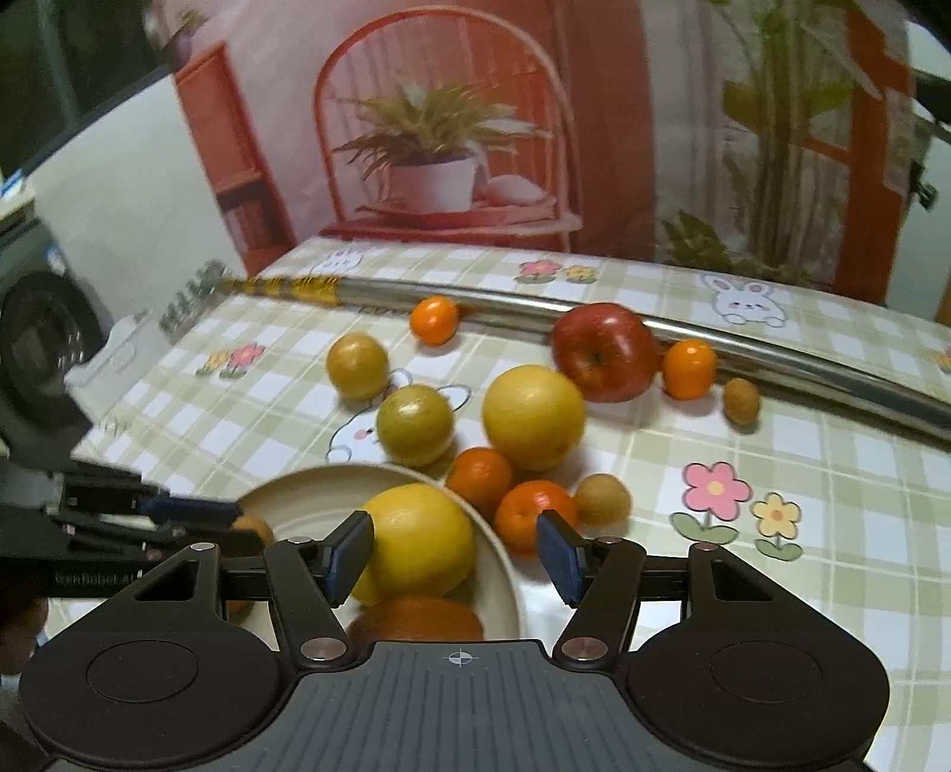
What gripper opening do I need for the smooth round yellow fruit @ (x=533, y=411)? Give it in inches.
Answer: 2.2 inches
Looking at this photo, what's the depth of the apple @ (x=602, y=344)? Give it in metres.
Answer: 0.246 metres
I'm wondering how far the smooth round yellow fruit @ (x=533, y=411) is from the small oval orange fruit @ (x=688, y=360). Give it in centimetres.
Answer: 11.0 centimetres
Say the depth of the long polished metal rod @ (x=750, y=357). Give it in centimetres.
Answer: 24.7 centimetres
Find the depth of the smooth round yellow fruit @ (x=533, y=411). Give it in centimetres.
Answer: 22.6 centimetres
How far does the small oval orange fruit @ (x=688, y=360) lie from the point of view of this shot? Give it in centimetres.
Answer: 24.6 centimetres
